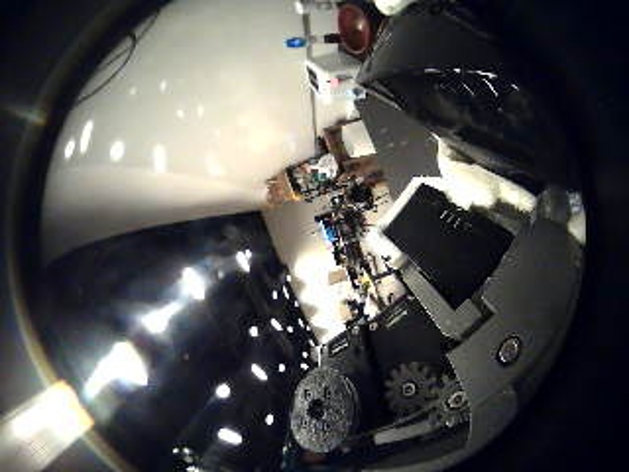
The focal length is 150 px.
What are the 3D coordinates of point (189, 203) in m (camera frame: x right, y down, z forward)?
(-2.100, -0.507, 2.048)

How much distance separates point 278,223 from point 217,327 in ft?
14.71

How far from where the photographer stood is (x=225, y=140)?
98.8 centimetres

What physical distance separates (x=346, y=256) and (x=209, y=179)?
4.87 meters

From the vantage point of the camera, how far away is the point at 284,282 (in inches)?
233.10

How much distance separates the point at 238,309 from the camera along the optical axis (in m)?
3.49

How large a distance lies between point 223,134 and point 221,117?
8.78 inches

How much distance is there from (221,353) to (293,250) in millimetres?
4476

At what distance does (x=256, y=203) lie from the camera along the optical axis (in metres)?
4.54

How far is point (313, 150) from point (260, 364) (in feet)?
17.04

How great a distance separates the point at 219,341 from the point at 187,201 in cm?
303.6

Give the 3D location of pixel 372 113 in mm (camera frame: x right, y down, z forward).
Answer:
(251, -507, 489)

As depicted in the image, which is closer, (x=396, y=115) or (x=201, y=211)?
(x=396, y=115)

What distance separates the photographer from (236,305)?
349.4 centimetres

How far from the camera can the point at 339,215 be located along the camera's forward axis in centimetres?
490.7

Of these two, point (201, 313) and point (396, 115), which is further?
point (201, 313)

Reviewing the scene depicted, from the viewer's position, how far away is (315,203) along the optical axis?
577.2 cm

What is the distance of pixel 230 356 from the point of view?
2556 millimetres

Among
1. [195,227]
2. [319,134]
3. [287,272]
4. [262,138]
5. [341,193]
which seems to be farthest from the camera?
[287,272]

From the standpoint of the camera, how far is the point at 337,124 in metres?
1.29

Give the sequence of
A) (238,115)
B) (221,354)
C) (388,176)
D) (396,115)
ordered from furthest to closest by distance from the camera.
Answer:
(221,354)
(238,115)
(388,176)
(396,115)

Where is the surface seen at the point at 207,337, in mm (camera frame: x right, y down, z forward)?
(-2279, 2251, 2332)

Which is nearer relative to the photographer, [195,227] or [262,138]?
[262,138]
